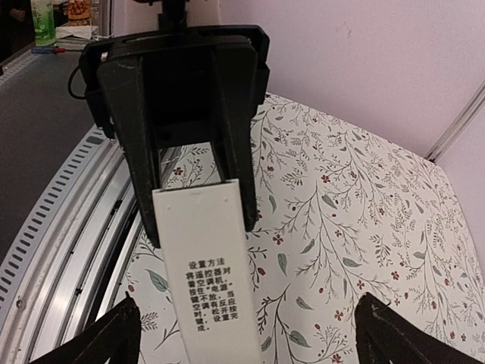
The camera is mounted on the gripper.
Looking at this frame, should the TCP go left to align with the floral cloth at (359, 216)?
No.

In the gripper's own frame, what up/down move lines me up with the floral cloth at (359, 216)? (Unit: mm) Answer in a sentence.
It's 142 millimetres down.

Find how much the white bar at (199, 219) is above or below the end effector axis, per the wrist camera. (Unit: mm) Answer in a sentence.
Move 42 millimetres up.

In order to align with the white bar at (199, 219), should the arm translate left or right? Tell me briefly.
Left for the white bar at (199, 219).

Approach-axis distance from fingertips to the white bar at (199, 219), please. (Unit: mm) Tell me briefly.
The white bar at (199, 219): 5 millimetres.

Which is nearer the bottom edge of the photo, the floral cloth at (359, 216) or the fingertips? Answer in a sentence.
The fingertips are closer to the bottom edge than the floral cloth at (359, 216).

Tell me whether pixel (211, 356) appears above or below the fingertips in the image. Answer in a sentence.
Pixel (211, 356) appears below the fingertips in the image.

